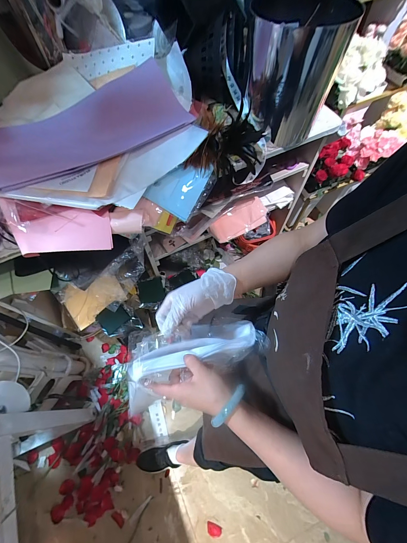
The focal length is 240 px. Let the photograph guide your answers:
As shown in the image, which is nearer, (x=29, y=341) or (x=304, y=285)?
(x=304, y=285)

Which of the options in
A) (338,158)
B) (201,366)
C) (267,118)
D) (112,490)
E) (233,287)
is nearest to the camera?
(201,366)

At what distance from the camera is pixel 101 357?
119.0cm

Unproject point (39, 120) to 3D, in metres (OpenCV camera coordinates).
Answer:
(-0.529, -0.475, 0.766)

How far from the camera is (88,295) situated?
1.088 metres

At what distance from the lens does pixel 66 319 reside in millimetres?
1086

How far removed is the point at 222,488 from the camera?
955 mm

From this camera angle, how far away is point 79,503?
2.998 feet

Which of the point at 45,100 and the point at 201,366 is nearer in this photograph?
the point at 201,366

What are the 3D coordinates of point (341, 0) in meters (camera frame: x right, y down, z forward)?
(0.358, -0.702, 0.677)

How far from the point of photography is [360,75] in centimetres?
88.8

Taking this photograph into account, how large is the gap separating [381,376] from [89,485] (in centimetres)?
128.2

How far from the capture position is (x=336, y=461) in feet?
0.672

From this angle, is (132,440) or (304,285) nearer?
(304,285)

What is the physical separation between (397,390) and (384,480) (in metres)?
0.068

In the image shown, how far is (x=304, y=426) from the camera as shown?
239mm

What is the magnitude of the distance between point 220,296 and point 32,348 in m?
0.951

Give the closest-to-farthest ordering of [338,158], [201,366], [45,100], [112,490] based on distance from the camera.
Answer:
1. [201,366]
2. [45,100]
3. [112,490]
4. [338,158]

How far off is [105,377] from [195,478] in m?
0.609

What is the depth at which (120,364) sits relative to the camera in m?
1.189

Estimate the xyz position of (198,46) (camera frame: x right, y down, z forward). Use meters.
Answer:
(-0.017, -0.630, 0.709)

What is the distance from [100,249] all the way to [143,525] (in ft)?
3.698

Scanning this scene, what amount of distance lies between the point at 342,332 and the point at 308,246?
20.3 cm
